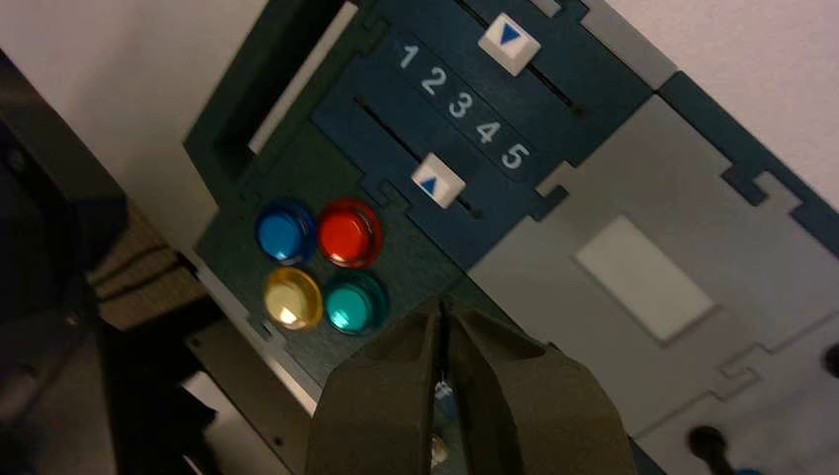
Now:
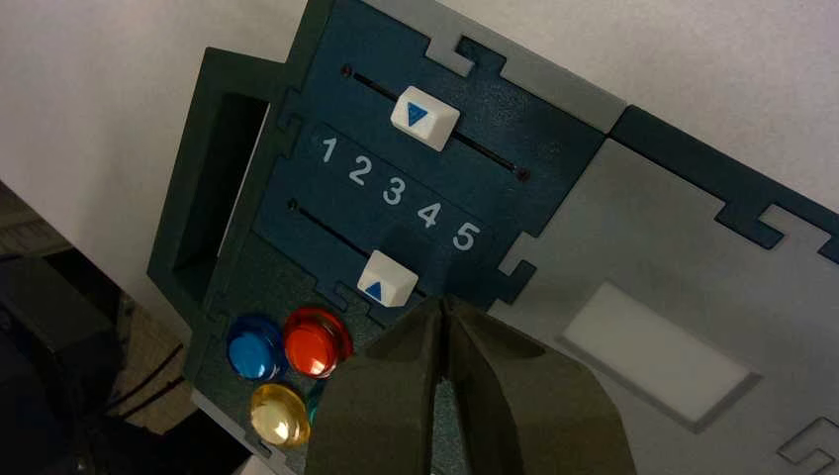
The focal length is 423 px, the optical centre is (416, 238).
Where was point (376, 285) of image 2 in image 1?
[432, 180]
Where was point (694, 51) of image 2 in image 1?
[713, 58]
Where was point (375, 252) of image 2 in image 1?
[430, 155]
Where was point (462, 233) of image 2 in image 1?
[512, 152]
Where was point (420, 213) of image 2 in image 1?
[480, 128]
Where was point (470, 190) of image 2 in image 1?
[529, 116]
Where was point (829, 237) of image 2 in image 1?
[801, 202]
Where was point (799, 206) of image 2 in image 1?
[784, 175]
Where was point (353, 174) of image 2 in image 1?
[426, 83]
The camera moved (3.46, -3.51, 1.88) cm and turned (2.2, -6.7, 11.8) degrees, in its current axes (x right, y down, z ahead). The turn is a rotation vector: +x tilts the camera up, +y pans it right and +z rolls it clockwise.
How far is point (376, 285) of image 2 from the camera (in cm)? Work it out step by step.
Same point in image 1: (432, 180)
Lens distortion: small
Corrected for the turn = (432, 180) rotated by (-2.2, 6.7, -11.8) degrees = (471, 189)
Parallax in y = 189 − 285 = -96 px
Pixels from centre = 189 − 238 = -49 px
Depth = (focal length × move down − pixels from centre × move ahead) ÷ parallax = (423 × (-3.51) − (-49) × 1.88) ÷ (-96) = (-1484.73 − (-92.12)) ÷ (-96) = -1392.61 ÷ (-96) = 14.5 cm
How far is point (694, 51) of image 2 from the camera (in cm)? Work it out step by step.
Same point in image 1: (713, 58)
Lens distortion: small
Corrected for the turn = (713, 58) rotated by (-2.2, 6.7, -11.8) degrees = (740, -4)
Parallax in y = -4 − 51 = -55 px
Pixels from centre = -4 − 238 = -242 px
Depth = (focal length × move down − pixels from centre × move ahead) ÷ parallax = (423 × (-3.51) − (-242) × 1.88) ÷ (-55) = (-1484.73 − (-454.96)) ÷ (-55) = -1029.77 ÷ (-55) = 18.7 cm
